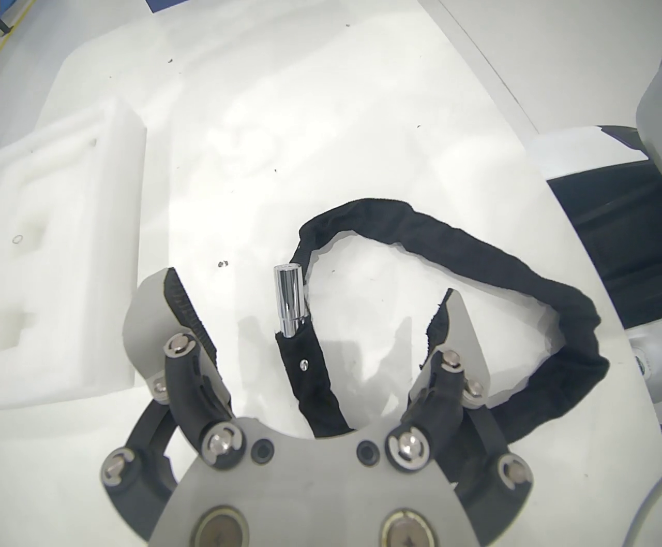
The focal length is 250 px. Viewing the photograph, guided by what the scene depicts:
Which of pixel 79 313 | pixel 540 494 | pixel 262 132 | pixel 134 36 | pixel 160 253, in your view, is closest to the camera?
pixel 540 494

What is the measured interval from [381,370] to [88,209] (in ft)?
0.904

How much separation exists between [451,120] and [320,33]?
21.3 cm

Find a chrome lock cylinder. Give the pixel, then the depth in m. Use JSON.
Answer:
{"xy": [288, 301], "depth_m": 0.164}

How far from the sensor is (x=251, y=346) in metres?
0.185

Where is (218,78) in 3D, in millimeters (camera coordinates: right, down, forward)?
(-123, -244, 294)

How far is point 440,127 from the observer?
0.232m

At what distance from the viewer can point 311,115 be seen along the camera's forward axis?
10.02 inches

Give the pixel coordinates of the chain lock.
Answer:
(517, 280)

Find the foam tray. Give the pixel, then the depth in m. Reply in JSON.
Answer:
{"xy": [67, 206], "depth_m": 0.219}

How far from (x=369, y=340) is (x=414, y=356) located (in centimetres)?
3.2

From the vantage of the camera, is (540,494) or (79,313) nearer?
(540,494)

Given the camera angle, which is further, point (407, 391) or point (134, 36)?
point (134, 36)

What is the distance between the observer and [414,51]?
0.890 ft

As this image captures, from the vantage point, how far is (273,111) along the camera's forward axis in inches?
10.36

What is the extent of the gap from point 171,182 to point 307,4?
0.329m

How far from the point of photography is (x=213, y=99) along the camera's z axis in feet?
0.926

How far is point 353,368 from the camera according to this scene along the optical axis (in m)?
0.172

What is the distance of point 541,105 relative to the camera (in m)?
0.971

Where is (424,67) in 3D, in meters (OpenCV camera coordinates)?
(0.119, -0.231, 0.261)
